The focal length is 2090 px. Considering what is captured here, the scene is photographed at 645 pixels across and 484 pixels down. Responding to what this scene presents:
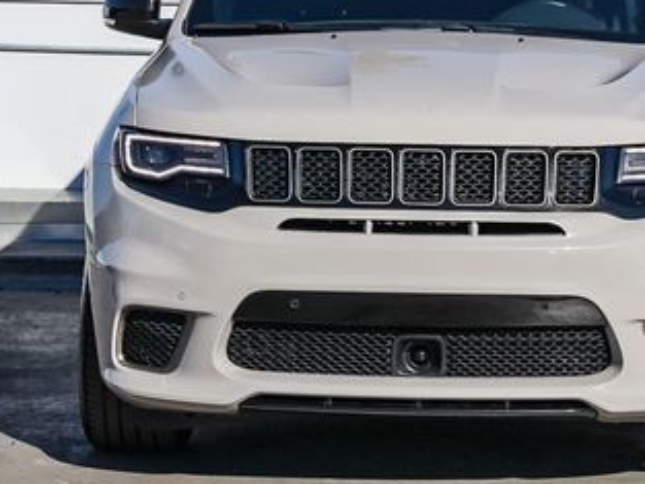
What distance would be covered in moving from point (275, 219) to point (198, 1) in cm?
154

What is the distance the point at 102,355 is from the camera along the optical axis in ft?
19.6

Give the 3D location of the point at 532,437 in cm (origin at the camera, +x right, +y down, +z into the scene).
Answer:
(68, 64, 682)

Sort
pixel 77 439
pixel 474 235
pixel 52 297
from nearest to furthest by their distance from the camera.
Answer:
pixel 474 235 → pixel 77 439 → pixel 52 297

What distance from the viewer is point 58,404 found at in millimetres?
7279

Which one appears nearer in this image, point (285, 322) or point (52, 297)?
point (285, 322)

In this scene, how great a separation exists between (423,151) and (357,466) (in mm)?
1204

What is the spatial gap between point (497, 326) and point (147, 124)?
115 cm

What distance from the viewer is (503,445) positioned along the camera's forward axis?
22.0 feet

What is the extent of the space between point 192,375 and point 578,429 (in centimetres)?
167

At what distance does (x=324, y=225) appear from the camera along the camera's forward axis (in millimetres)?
5642

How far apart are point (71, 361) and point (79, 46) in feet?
11.9

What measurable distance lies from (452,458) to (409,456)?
0.44 feet

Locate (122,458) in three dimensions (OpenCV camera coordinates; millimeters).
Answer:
(-607, 657, 6437)

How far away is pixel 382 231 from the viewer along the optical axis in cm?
564

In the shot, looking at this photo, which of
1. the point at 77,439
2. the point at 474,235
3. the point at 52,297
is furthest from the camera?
the point at 52,297

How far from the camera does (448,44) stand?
6.42m

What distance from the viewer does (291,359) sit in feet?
18.6

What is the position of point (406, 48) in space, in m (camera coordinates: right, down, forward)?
(0.26, -0.59, 6.33)

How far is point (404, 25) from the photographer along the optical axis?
6.73 m

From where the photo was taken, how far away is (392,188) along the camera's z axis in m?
5.66

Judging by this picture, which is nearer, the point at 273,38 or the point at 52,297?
the point at 273,38

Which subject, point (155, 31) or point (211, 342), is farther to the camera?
point (155, 31)
